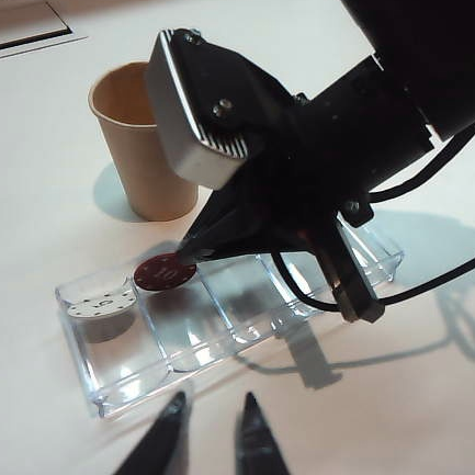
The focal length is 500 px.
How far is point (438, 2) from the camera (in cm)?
19.4
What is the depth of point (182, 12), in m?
0.599
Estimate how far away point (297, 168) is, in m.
0.240
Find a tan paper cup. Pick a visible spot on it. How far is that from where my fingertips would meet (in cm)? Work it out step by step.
Where the fingertips would meet: pixel (213, 412), depth ≈ 9.5 cm
Tan paper cup: pixel (138, 146), depth ≈ 30.2 cm
Ahead = object depth − fingertip depth = 30.2 − 9.5 = 20.7 cm
Right of the fingertips ≈ -6.6 cm
Down from the fingertips ≈ -7.8 cm
Total distance = √(ahead² + right² + down²) = √(20.7² + (-6.6)² + (-7.8)²) = 23.1 cm
